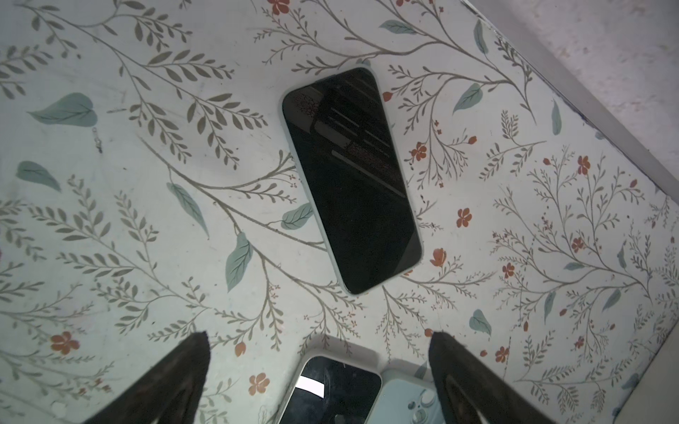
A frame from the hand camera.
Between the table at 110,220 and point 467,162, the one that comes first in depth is the table at 110,220.
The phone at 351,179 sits 17.4 cm from the camera.
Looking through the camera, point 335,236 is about 17.5 cm away.
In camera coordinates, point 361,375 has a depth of 19.2 cm.
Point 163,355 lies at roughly 16.5 cm from the camera.
